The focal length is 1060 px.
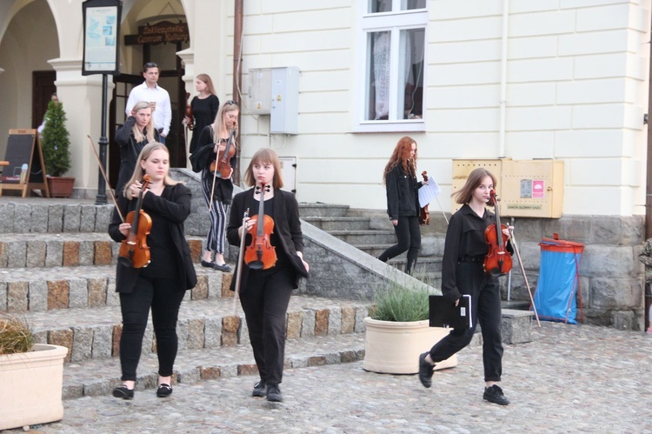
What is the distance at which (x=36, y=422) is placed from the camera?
6.16 meters

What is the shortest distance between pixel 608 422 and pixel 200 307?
395 centimetres

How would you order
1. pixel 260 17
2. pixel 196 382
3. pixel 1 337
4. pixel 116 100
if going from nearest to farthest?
pixel 1 337, pixel 196 382, pixel 260 17, pixel 116 100

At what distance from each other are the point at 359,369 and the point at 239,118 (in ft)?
23.5

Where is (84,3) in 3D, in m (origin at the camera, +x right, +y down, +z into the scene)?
(-2.72, -2.41, 11.96)

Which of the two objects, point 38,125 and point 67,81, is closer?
point 67,81

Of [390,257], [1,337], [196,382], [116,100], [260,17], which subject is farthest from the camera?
[116,100]

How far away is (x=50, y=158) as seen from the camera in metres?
16.1

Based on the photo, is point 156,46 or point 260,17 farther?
point 156,46

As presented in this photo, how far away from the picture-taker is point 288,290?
7191 millimetres

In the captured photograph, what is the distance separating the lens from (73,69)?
1658 centimetres

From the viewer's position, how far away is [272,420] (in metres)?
6.61

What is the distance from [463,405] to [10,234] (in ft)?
17.1

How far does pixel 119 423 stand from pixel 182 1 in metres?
10.6

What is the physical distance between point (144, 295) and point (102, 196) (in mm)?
4729

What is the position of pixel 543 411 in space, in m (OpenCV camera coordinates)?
(1.48, 1.33, 7.23)

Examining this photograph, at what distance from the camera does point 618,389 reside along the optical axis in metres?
8.20

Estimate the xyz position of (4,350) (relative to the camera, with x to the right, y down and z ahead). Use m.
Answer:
(-1.83, 0.76, 6.06)

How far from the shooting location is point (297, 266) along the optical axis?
7137 millimetres

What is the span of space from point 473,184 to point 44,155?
1013 centimetres

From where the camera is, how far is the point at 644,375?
8.91m

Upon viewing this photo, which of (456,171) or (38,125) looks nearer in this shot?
(456,171)

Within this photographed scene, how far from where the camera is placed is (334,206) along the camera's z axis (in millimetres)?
14047
